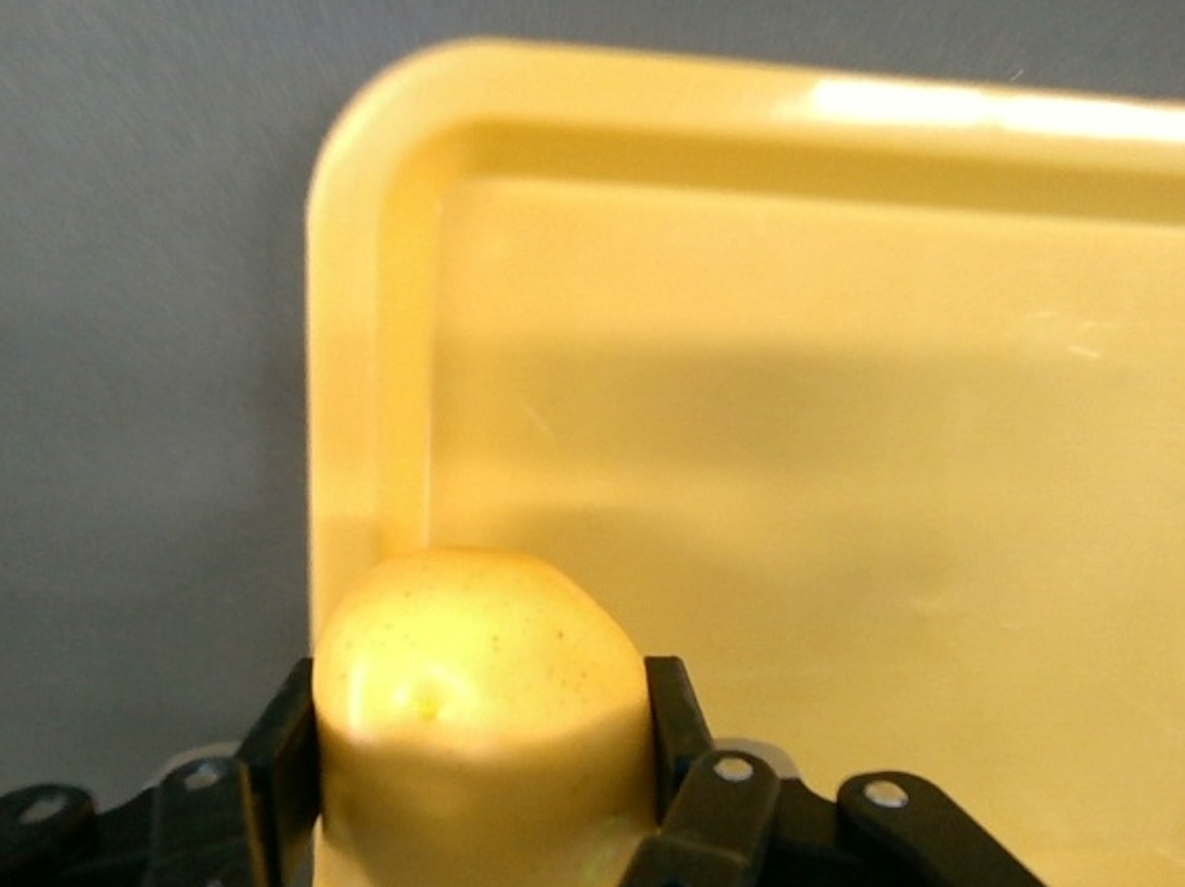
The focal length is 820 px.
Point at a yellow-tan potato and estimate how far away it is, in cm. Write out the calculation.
Position in the image: (464, 688)
Endpoints: (319, 733), (651, 733)
Size in pixels = 651 - 319 = 332 px
True size ≈ 5.4 cm
Distance = focal length * true size / size in pixels = 820 * 5.4 / 332 = 13.3 cm
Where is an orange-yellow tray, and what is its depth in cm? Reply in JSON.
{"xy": [812, 395], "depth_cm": 21.7}
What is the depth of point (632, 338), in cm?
20.8
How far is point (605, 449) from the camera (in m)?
0.21
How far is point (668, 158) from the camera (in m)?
0.19
